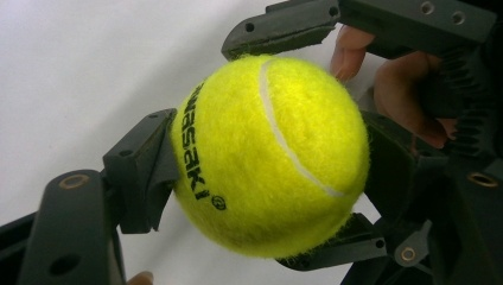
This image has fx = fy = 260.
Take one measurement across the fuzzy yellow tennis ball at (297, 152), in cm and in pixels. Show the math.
True span ~ 5.1 cm
Opposite edges: (178, 163), (367, 147)
Apparent span = sqrt((367 - 178)**2 + (163 - 147)**2) = 190 px
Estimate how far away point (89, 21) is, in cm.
13.6
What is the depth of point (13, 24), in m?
0.127
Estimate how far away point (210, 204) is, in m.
0.064
